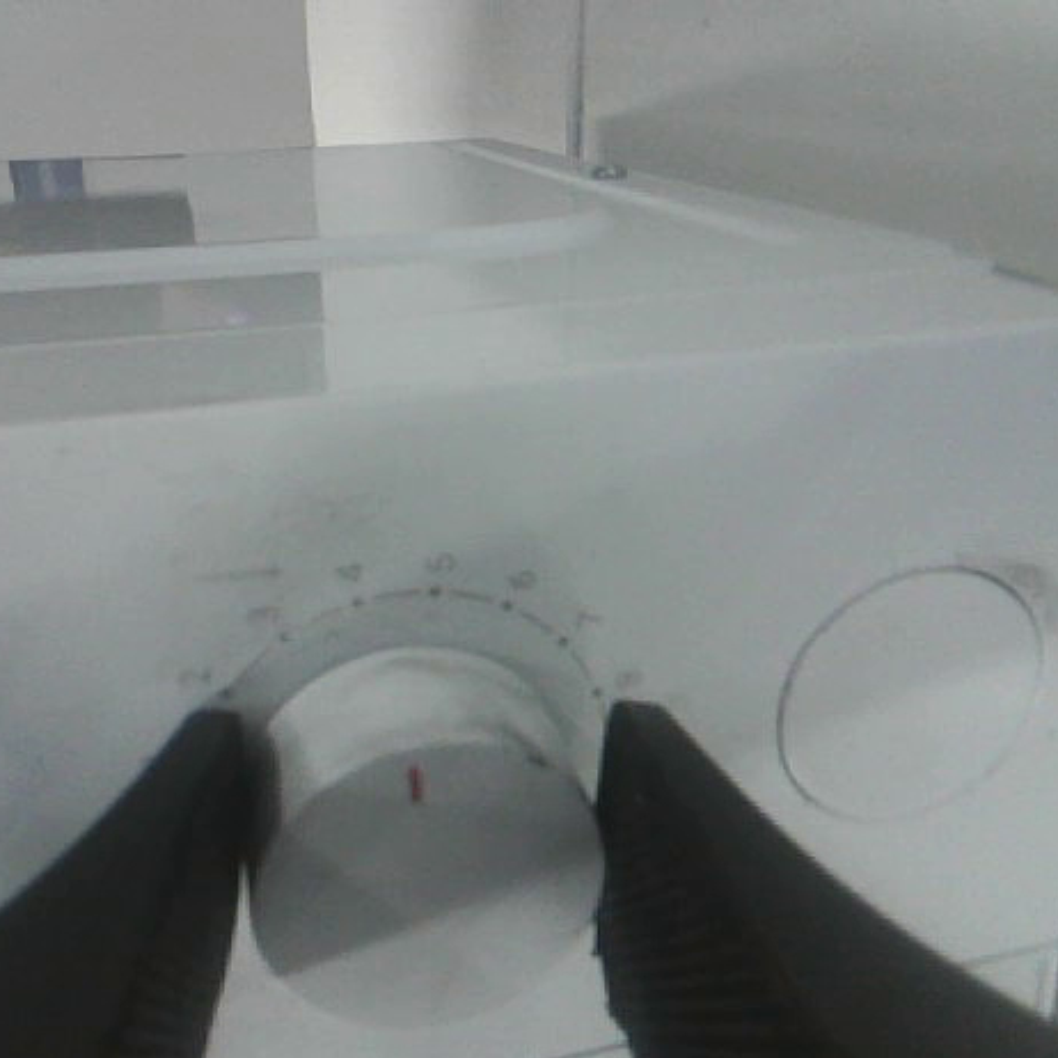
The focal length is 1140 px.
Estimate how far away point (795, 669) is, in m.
0.14
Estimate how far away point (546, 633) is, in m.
0.12
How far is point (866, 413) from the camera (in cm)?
12.5
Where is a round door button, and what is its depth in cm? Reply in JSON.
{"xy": [903, 695], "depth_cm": 14.0}
